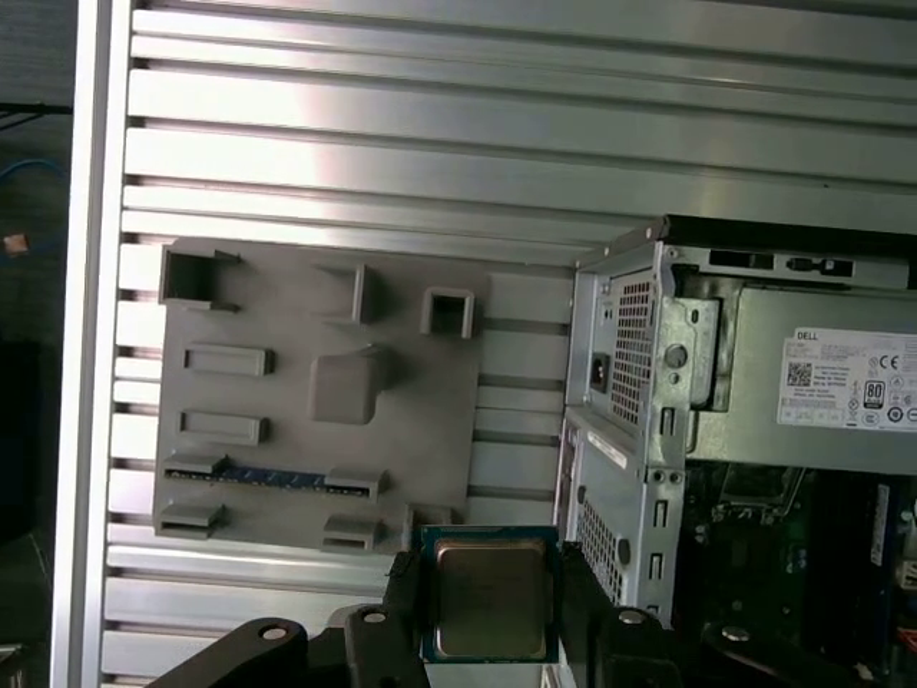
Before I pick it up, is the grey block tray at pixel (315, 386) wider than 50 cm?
No.
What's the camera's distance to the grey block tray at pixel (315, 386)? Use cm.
About 25.4 cm.
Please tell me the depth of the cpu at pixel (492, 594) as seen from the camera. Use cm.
About 15.0 cm.
